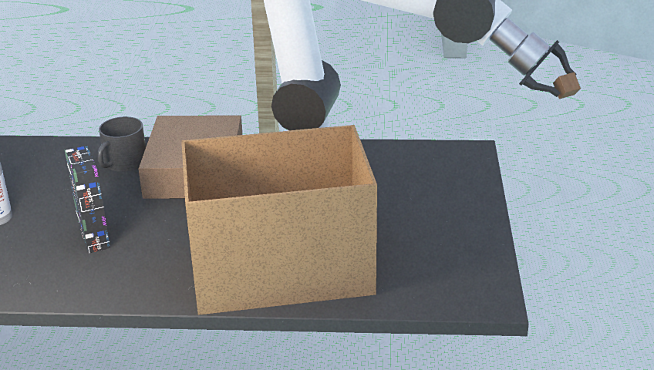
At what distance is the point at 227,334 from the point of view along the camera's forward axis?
263.9 centimetres

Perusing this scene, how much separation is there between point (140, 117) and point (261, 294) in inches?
86.71

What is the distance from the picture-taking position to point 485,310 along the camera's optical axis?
5.314 ft

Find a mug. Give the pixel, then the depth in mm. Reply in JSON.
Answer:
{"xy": [121, 143], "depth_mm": 1980}

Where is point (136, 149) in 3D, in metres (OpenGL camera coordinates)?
(-0.390, 0.072, -2.003)

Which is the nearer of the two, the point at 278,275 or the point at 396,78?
the point at 278,275

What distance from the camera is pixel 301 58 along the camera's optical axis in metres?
1.82

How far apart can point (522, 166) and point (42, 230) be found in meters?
1.93

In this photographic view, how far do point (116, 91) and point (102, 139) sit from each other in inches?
76.81

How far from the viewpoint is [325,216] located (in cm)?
155.8

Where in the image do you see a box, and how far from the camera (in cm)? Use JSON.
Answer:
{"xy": [87, 198], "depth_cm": 171.8}

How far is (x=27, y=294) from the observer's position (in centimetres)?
167.6

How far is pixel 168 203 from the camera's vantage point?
6.270 ft

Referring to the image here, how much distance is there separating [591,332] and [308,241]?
51.58 inches

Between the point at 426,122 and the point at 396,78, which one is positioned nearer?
the point at 426,122

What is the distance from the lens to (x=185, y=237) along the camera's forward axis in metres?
1.81

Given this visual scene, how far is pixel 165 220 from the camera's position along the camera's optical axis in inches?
73.29

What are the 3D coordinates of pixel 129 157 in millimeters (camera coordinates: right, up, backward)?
(-404, 56, -2001)

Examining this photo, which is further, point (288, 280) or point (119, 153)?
point (119, 153)
